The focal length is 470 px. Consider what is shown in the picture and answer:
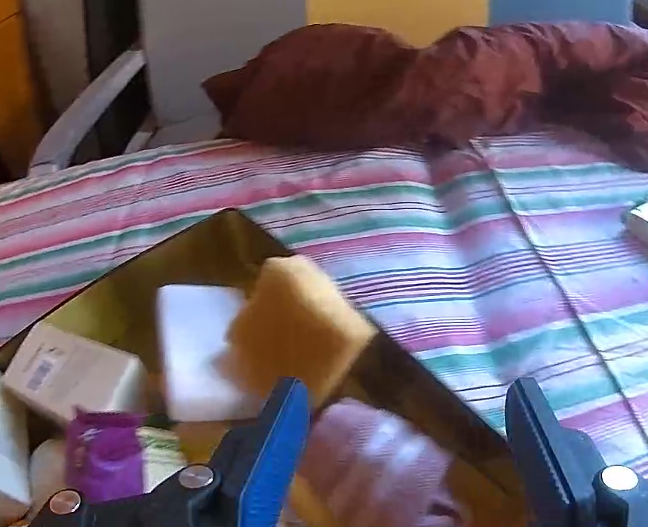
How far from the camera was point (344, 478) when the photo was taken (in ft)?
0.620

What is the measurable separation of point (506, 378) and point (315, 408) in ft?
0.399

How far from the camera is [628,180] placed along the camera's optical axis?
1.275 ft

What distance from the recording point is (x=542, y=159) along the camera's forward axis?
16.46 inches

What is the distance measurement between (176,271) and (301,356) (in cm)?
14.8

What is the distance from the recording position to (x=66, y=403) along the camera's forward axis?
0.723ft

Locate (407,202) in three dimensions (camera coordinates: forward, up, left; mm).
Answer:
(386, 51, -70)

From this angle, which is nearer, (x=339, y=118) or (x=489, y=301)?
(x=489, y=301)

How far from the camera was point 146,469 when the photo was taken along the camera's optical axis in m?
0.191

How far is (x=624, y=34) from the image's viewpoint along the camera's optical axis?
412mm

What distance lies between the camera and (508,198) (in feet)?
1.215

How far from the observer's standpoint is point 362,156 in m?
0.438

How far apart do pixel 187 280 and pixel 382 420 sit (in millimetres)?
188

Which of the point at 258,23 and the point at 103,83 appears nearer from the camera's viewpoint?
the point at 103,83

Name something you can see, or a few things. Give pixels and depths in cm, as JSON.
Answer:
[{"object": "open box", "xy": [440, 393], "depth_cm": 20.4}, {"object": "pink striped cloth", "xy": [387, 476], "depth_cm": 18.2}, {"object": "yellow sponge", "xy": [300, 325], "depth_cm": 21.6}, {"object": "white block", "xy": [195, 348], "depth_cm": 24.1}, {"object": "purple packet", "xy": [104, 454], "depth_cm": 17.5}]

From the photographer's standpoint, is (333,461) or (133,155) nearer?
(333,461)

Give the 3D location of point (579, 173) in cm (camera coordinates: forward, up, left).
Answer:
(39.9, 9.0, -24.7)

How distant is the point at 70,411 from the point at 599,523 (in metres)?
0.244
